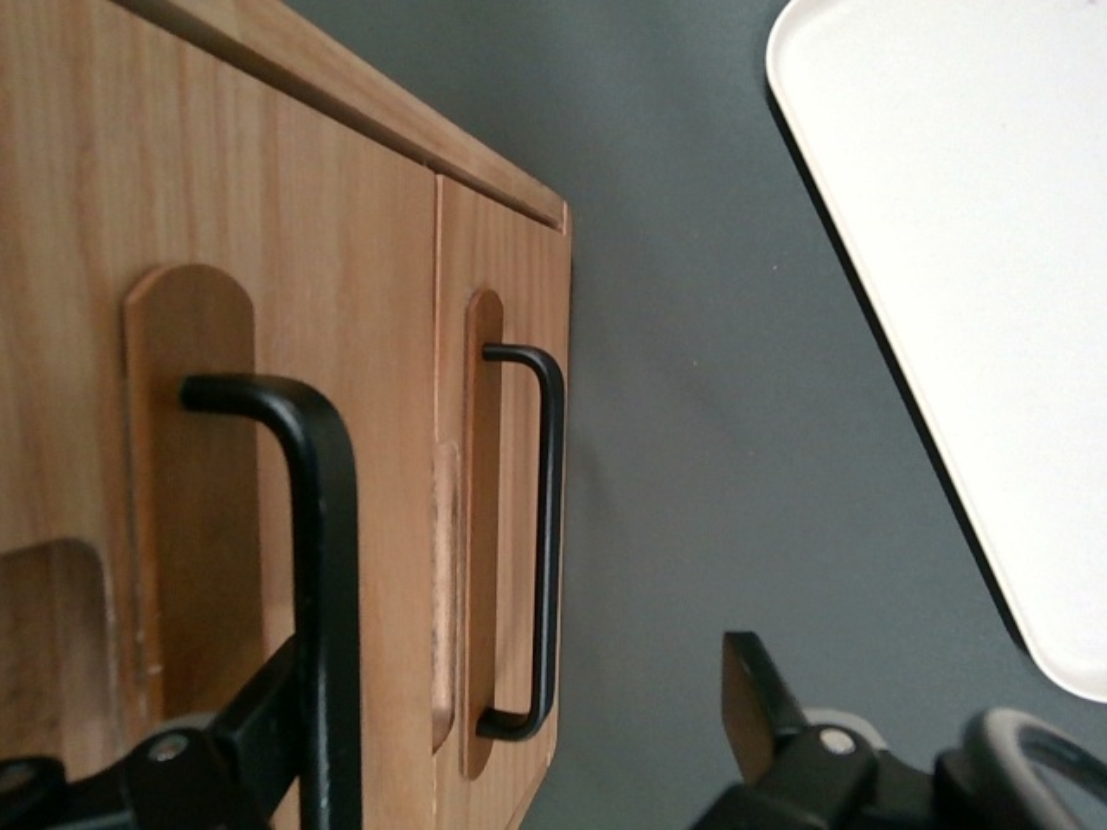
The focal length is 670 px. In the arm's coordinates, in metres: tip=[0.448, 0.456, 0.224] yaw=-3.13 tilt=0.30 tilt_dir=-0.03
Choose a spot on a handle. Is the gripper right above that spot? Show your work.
Handle: at (497, 725)
Spot straight below the gripper: (669, 459)
Gap right in the picture: about -0.055 m
Gap up in the picture: about -0.093 m
Picture right, in the arm's axes = (cos(yaw), sin(yaw)) = (cos(-3.13), sin(-3.13)) = (-1.000, -0.012)
Picture up, in the arm's axes = (-sin(yaw), cos(yaw)) = (0.012, -1.000)
Move = gap right * picture right + gap up * picture up = -0.055 * (-1.000, -0.012) + (-0.093) * (0.012, -1.000) = (0.054, 0.094) m
Target = tip + move = (0.448, 0.456) + (0.054, 0.094) = (0.502, 0.550) m
Distance to move = sqrt(0.054^2 + 0.094^2) = 0.108 m
Lined up (within 0.02 m)? 0.108 >= 0.02, so no
